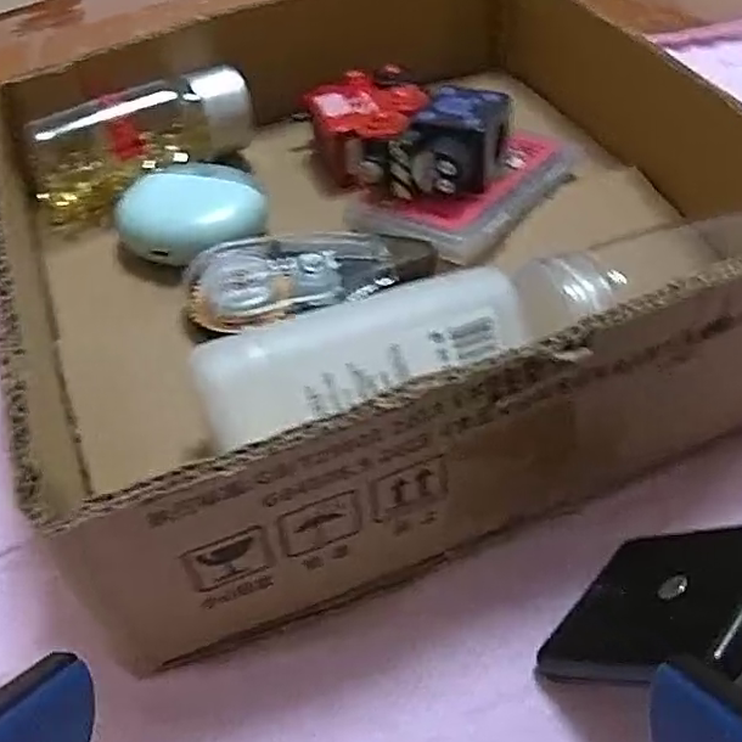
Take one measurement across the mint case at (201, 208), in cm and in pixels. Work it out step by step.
True size: about 5.6 cm
Edges: (118, 236), (261, 189)
Apparent size = sqrt((261 - 118)^2 + (236 - 189)^2) = 151 px
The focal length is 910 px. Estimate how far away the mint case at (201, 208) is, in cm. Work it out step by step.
Distance = focal length * true size / apparent size = 910 * 5.6 / 151 = 33.7 cm
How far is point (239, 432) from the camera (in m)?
0.20
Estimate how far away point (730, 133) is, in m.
0.28
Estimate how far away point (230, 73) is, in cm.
34.9
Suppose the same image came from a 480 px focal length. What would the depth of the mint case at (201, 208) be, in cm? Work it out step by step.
Distance = focal length * true size / apparent size = 480 * 5.6 / 151 = 17.8 cm
